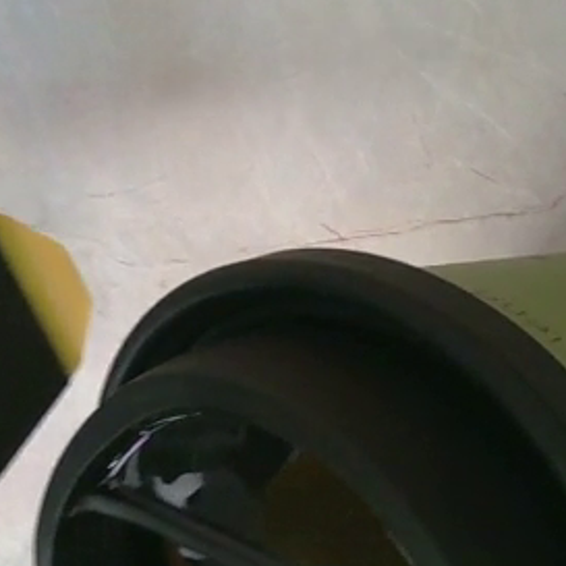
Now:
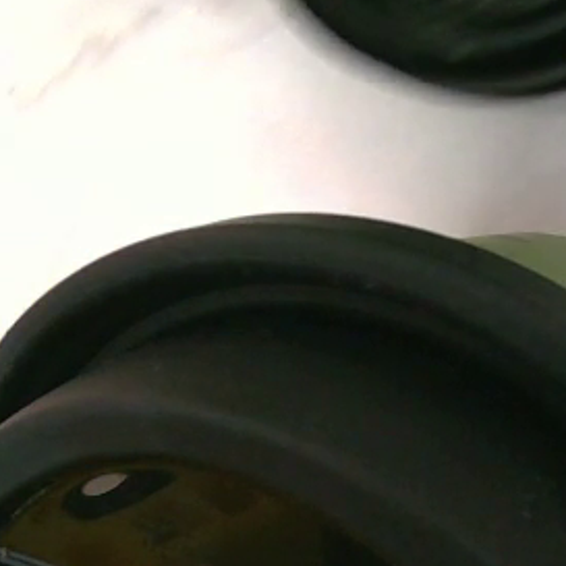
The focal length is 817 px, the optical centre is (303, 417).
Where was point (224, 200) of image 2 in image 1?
out of view
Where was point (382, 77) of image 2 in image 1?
out of view
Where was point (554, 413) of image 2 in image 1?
on the gripper
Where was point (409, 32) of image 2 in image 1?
out of view
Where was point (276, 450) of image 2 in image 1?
on the gripper
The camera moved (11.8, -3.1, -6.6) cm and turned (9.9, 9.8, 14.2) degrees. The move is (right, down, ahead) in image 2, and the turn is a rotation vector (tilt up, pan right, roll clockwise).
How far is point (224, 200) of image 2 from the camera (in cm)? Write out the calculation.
Match in image 1: out of view, so can't triangulate
Depth by eye ~ 19.9 cm
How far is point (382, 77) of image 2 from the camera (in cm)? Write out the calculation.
Match in image 1: out of view, so can't triangulate
Depth by eye ~ 17.4 cm
